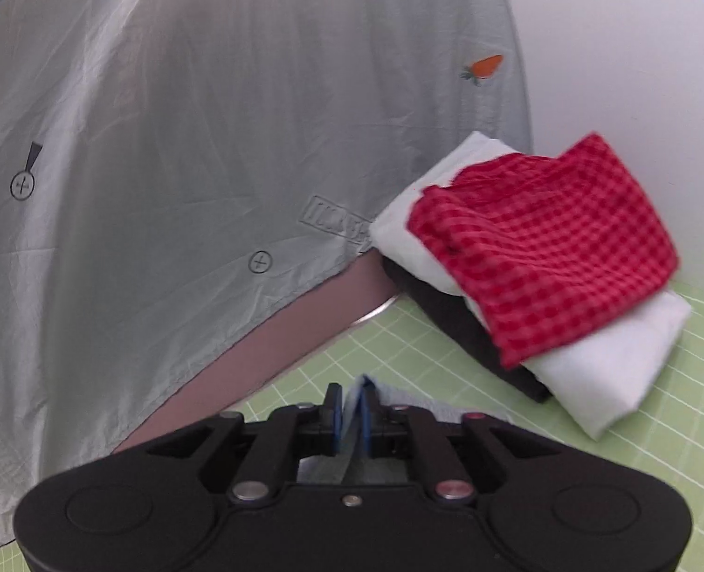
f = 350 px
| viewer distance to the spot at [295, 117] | 336 mm. |
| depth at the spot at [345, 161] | 394 mm. |
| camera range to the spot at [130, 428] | 319 mm. |
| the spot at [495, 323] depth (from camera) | 239 mm. |
